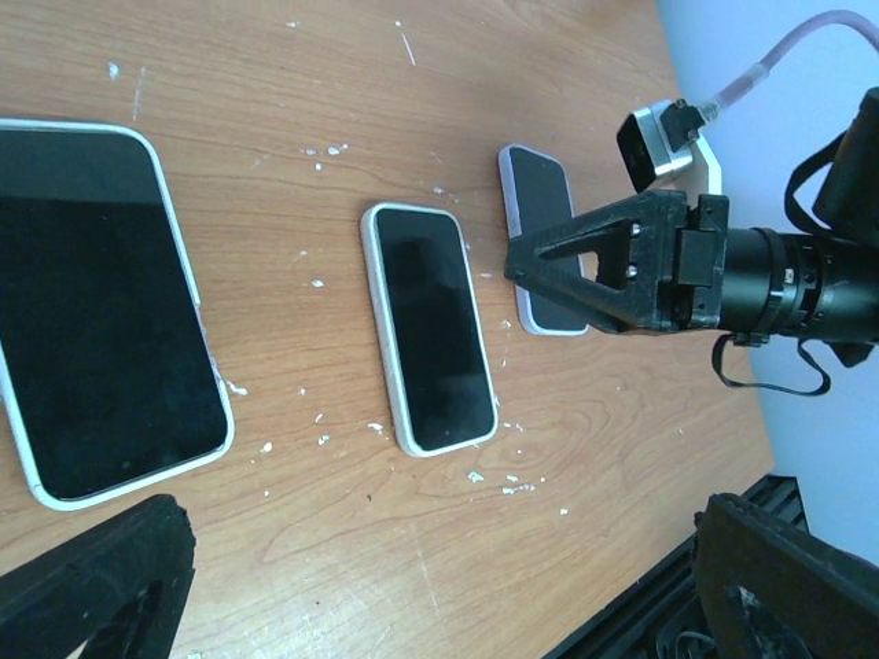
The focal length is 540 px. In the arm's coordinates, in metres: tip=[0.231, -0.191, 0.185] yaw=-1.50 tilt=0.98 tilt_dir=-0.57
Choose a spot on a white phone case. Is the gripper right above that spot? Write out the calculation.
White phone case: pixel (367, 225)
Going straight down, the gripper lands at: (161, 509)
Offset right in the picture ~ 0.087 m
Offset up in the picture ~ 0.156 m
Picture right, in the arm's axes = (cos(yaw), sin(yaw)) = (cos(-1.50), sin(-1.50)) = (0.071, -0.997)
Picture up, in the arm's axes = (-sin(yaw), cos(yaw)) = (0.997, 0.071)
Move = offset right * picture right + offset up * picture up = 0.087 * (0.071, -0.997) + 0.156 * (0.997, 0.071) = (0.162, -0.076) m
Goal = tip + move = (0.231, -0.191) + (0.162, -0.076) = (0.393, -0.267) m
Length of the move = sqrt(0.162**2 + (-0.076)**2) = 0.179 m
Lined up (within 0.02 m)? 0.179 >= 0.02, so no
